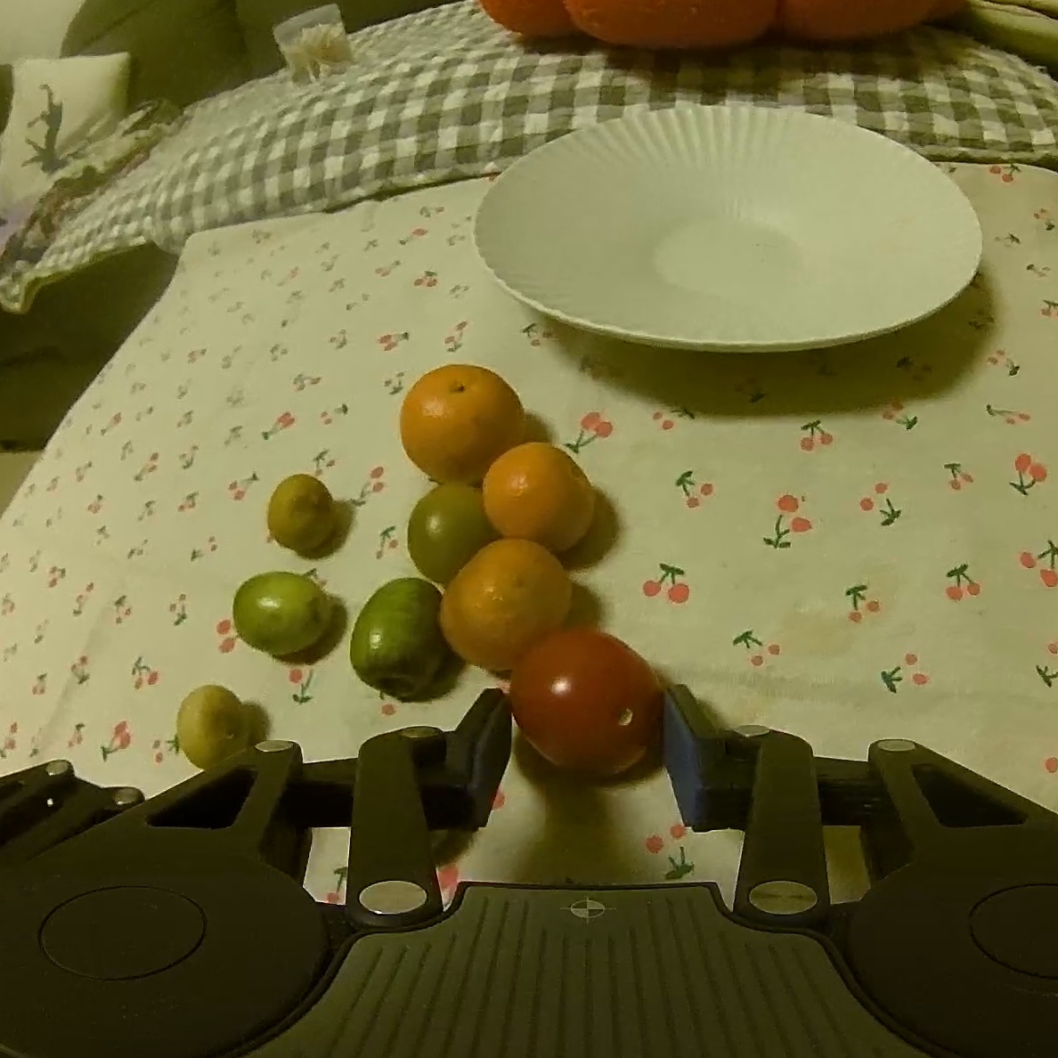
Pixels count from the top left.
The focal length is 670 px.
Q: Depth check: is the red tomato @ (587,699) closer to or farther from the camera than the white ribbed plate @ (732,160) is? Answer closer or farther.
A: closer
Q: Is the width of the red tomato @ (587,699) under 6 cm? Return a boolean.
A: true
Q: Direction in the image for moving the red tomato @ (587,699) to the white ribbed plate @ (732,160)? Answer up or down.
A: up
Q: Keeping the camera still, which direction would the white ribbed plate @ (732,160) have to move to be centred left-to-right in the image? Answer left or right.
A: left
